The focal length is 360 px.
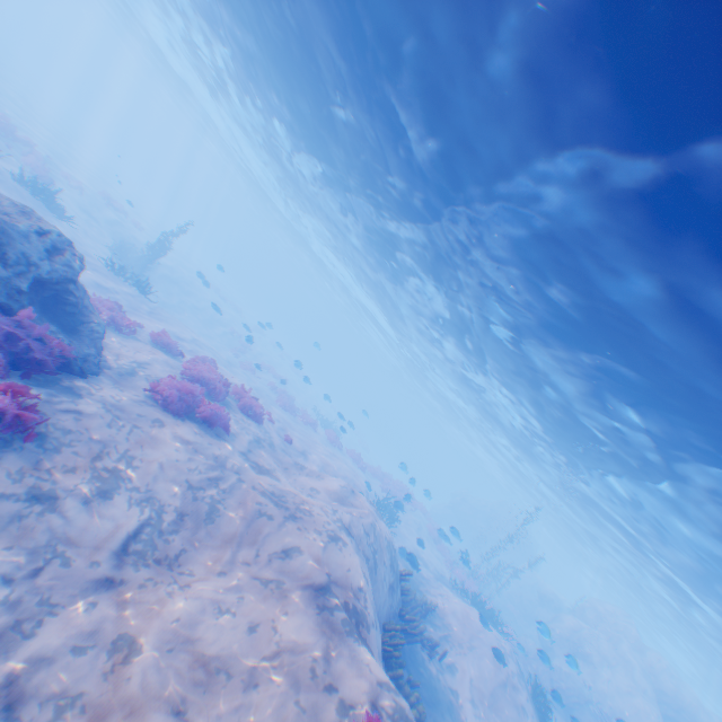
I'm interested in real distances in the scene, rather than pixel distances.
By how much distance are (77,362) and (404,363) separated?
46528 millimetres

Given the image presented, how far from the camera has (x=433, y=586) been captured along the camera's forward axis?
18.5 metres

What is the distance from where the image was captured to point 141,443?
7.85 metres

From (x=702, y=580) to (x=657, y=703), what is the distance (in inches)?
460

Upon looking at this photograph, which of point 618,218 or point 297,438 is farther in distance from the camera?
point 297,438

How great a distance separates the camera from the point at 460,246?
49.4 ft

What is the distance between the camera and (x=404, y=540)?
22.9 metres

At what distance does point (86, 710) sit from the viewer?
387 cm

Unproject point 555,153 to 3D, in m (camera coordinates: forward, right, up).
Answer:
(8.39, 4.52, 4.81)

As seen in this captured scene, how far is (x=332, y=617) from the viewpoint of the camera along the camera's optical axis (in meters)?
6.09

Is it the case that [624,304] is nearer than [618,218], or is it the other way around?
[618,218]

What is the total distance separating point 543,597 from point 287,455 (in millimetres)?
33559

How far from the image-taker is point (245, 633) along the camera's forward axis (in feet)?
17.4

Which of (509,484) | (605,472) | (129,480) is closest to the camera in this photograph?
(129,480)

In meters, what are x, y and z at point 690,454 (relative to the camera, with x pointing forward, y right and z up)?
(12.33, 11.27, -3.18)

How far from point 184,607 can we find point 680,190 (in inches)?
440

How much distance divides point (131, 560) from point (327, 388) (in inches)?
2819

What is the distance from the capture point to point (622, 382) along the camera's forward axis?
498 inches

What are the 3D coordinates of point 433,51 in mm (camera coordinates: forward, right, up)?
(9133, 1841, 7834)

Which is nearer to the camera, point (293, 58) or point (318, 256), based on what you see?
point (293, 58)

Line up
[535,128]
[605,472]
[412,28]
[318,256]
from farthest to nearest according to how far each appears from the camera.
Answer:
[318,256] → [605,472] → [412,28] → [535,128]

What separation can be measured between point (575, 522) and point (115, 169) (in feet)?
228

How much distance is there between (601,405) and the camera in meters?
14.9
